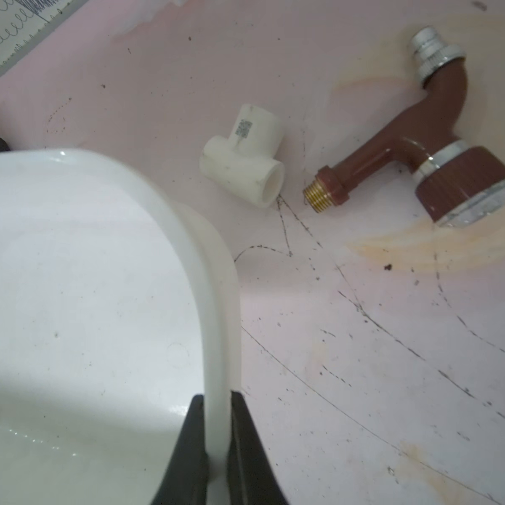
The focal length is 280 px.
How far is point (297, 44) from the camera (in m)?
0.218
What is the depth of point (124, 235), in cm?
14.7
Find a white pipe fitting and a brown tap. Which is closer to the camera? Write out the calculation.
White pipe fitting: at (238, 163), depth: about 20.4 cm
Brown tap: at (466, 183), depth: about 14.2 cm
Compare the depths: 14.2 < 20.4
Closer: brown tap
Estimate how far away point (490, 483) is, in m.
0.167
